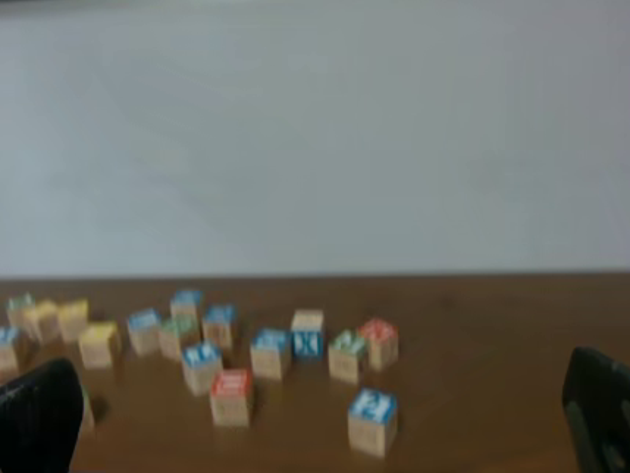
[request] Not the length, the width: how wide is the cropped cube at (273, 342) (cm)? Answer in a sentence.
[reply] The cropped cube at (273, 342) is approximately 3.6 centimeters in width.
